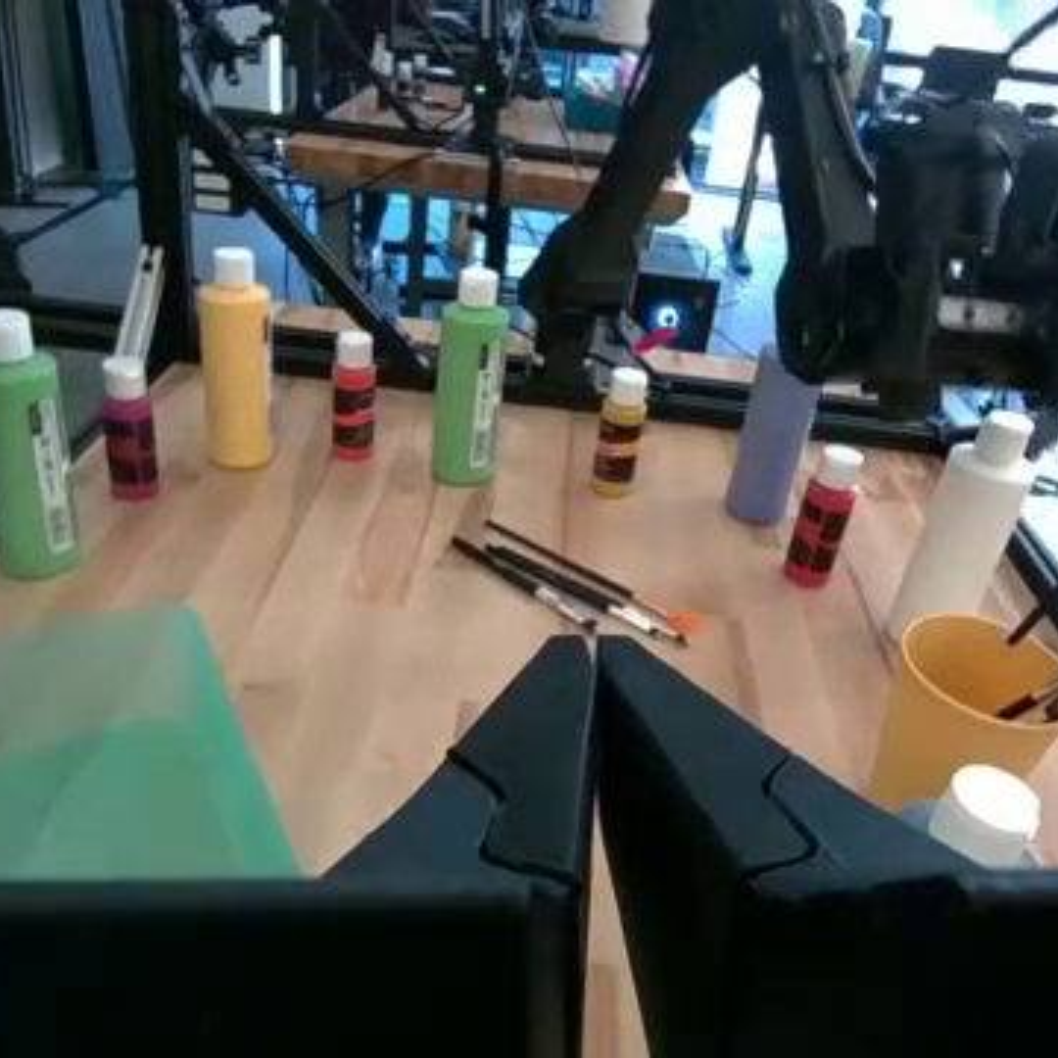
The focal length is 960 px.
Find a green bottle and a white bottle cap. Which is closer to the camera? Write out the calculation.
Green bottle: at (13, 386), depth ≈ 53.4 cm
White bottle cap: at (985, 818), depth ≈ 28.4 cm
Depths: 28.4 < 53.4
Closer: white bottle cap
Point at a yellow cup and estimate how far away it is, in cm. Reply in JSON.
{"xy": [968, 674], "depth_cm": 47.9}
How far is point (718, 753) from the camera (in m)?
0.076
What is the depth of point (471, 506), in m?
0.724
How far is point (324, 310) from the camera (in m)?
1.014
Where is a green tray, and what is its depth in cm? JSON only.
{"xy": [33, 759], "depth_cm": 46.9}
